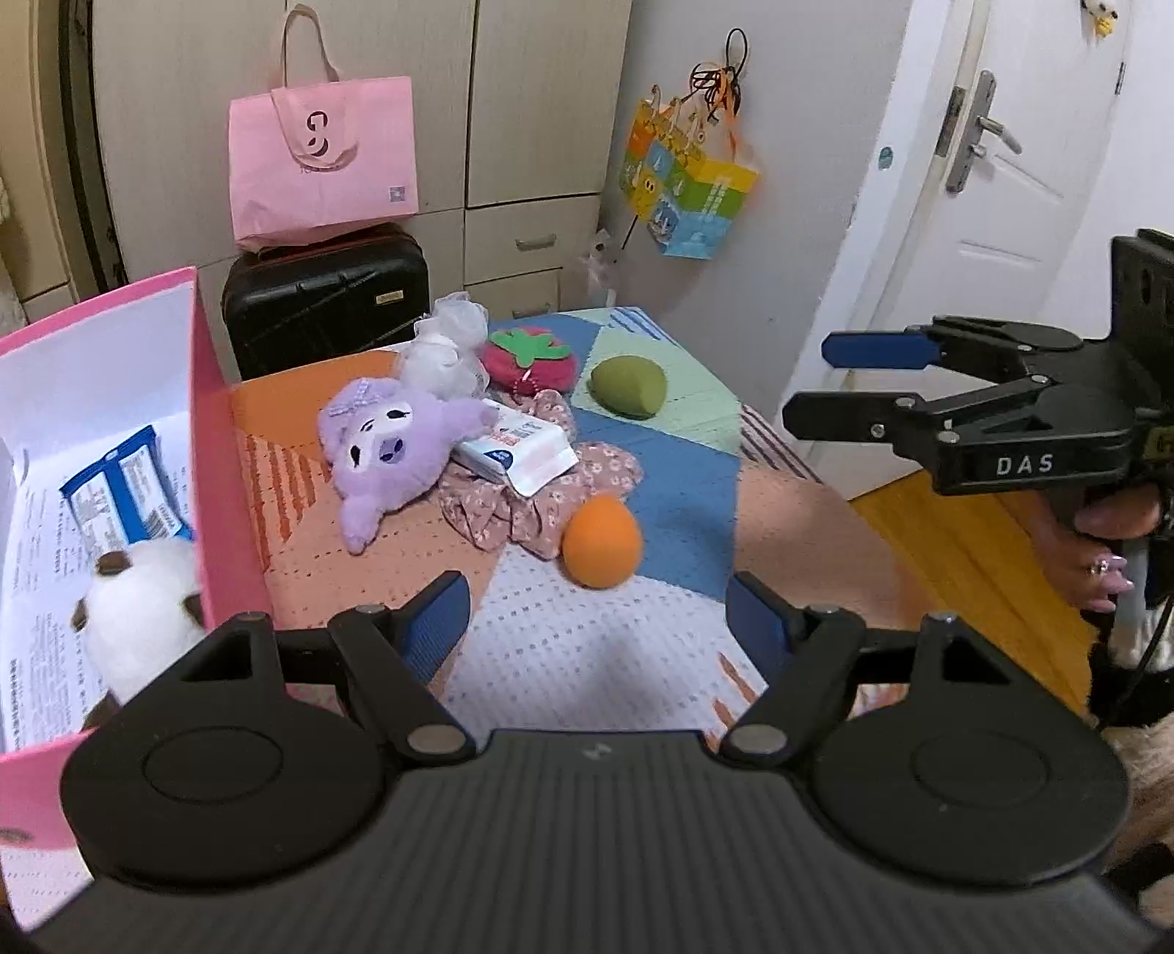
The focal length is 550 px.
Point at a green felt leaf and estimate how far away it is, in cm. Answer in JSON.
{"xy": [527, 349], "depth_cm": 36.2}
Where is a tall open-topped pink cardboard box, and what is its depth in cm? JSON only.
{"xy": [128, 359], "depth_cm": 26.0}
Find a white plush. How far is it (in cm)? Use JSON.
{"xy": [140, 627], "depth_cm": 14.8}
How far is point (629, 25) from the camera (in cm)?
92.9
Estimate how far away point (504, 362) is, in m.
0.36
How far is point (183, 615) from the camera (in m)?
0.16
